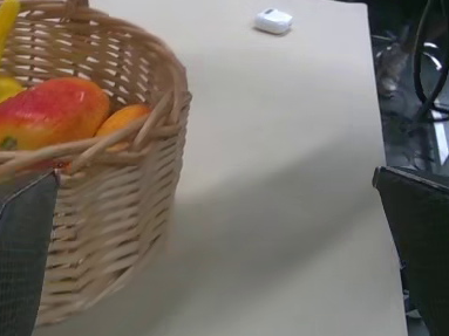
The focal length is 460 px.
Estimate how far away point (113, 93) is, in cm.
32.1
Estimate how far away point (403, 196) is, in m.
0.091
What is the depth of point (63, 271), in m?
0.194
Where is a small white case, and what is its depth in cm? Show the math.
Position in the image: (271, 20)
Opposite edges: (254, 18), (291, 25)
Size in the image = √((291 - 254)² + (25 - 18)²) = 38 px
Actual size ≈ 5.2 cm
Depth = focal length · actual size / size in the image = 460 · 5.2 / 38 = 62.9 cm
